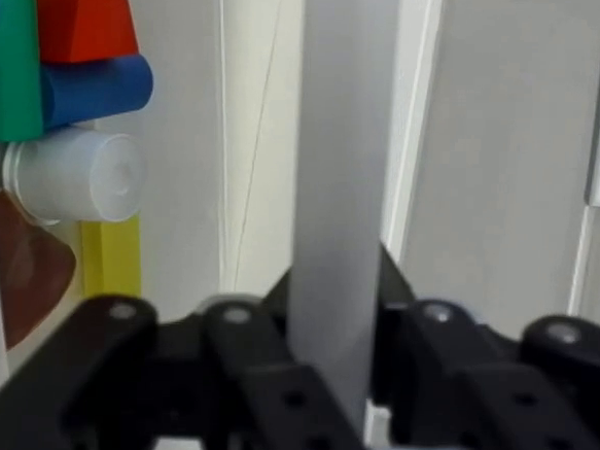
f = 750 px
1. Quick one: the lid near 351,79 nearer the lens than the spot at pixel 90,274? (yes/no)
yes
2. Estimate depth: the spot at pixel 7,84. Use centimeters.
27.6 centimeters
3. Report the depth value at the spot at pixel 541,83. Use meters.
0.467 meters
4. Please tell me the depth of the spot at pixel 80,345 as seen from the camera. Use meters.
0.113 meters
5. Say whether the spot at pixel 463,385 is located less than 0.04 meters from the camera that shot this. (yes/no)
no
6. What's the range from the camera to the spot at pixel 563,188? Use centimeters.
46.1 centimeters
